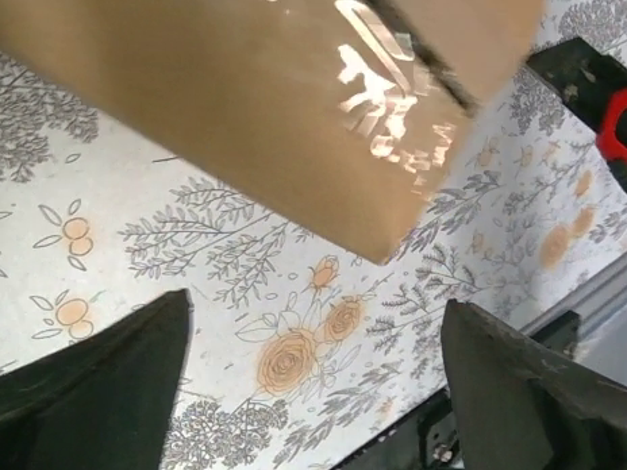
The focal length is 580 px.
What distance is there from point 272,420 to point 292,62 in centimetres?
25.3

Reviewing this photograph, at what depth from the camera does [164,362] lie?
0.414 feet

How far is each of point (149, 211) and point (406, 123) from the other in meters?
0.139

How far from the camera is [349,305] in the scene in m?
0.345

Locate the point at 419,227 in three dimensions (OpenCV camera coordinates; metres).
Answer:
(0.066, -0.005, 0.358)

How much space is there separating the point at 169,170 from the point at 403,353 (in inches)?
8.63

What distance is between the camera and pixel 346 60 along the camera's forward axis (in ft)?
0.438

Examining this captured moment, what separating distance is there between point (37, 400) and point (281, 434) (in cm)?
28.7

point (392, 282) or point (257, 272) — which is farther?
point (392, 282)

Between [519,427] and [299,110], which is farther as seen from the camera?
[299,110]

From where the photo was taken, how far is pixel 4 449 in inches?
2.52

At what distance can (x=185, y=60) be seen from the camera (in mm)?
131

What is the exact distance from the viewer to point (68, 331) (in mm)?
245

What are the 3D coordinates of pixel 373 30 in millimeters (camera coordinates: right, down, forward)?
(13, -46, 129)

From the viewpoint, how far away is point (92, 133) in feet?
0.730

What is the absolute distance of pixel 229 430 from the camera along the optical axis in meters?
0.321

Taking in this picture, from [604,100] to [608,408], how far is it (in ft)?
0.442

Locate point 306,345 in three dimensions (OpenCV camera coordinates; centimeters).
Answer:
(-0.4, 6.3, 33.4)

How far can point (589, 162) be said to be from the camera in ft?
1.505

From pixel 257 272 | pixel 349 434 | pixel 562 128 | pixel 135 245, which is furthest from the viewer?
pixel 562 128

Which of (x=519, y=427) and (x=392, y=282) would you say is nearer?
(x=519, y=427)

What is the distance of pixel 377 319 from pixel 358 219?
0.220 meters

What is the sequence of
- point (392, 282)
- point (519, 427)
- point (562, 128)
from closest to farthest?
point (519, 427)
point (392, 282)
point (562, 128)
